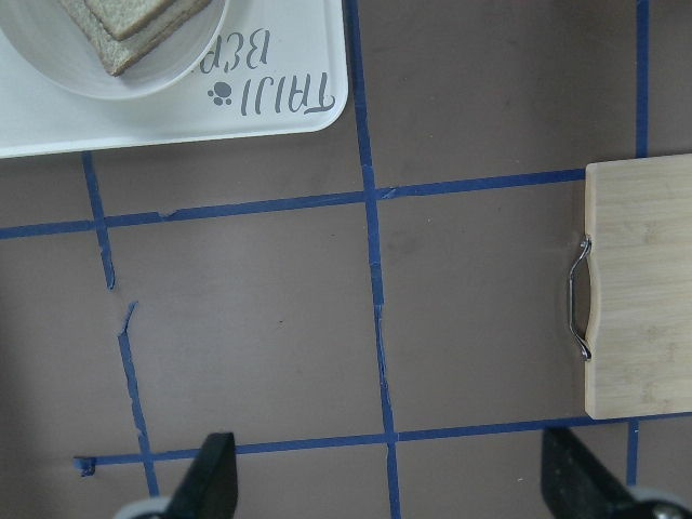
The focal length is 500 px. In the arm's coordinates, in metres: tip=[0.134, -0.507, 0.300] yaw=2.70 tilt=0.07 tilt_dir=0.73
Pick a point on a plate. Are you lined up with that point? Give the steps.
Plate: at (39, 29)
Spot straight below the gripper: (370, 272)
Gap right in the image ≈ -0.274 m
Gap up in the image ≈ 0.213 m
Image right, in the arm's axes = (cos(yaw), sin(yaw)) = (cos(2.70), sin(2.70)) = (-0.904, 0.427)
Image up, in the arm's axes = (-sin(yaw), cos(yaw)) = (-0.427, -0.904)
Move = gap right × image right + gap up × image up = -0.274 × (-0.904, 0.427) + 0.213 × (-0.427, -0.904) = (0.157, -0.310) m
New position = tip + move = (0.134, -0.507) + (0.157, -0.310) = (0.291, -0.817) m
Distance to move = √(0.157² + (-0.310)²) = 0.347 m
Lined up (within 0.02 m)? 0.347 ≥ 0.02, so no
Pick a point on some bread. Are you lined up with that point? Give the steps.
Bread: at (116, 54)
Spot straight below the gripper: (370, 272)
Gap right in the image ≈ -0.202 m
Gap up in the image ≈ 0.187 m
Image right, in the arm's axes = (cos(yaw), sin(yaw)) = (cos(2.70), sin(2.70)) = (-0.904, 0.427)
Image up, in the arm's axes = (-sin(yaw), cos(yaw)) = (-0.427, -0.904)
Move = gap right × image right + gap up × image up = -0.202 × (-0.904, 0.427) + 0.187 × (-0.427, -0.904) = (0.103, -0.255) m
New position = tip + move = (0.134, -0.507) + (0.103, -0.255) = (0.237, -0.762) m
Distance to move = √(0.103² + (-0.255)²) = 0.275 m
Lined up (within 0.02 m)? 0.275 ≥ 0.02, so no
